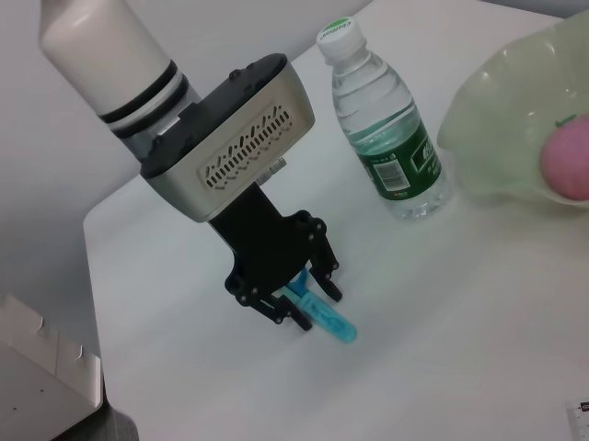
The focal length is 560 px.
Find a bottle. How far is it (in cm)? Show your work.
Position in the image: (386, 124)
Endpoints: (332, 23), (428, 214)
Apparent size = sqrt((428 - 332)^2 + (214 - 23)^2) = 214 px
Physical size ≈ 17.8 cm
Distance from the camera = focal length * physical size / apparent size = 560 * 17.8 / 214 = 46.6 cm
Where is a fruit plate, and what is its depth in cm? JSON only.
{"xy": [497, 120], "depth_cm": 48.3}
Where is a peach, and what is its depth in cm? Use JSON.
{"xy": [566, 163], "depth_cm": 38.8}
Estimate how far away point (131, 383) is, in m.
0.521
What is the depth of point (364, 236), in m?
0.503
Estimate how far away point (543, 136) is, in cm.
47.5
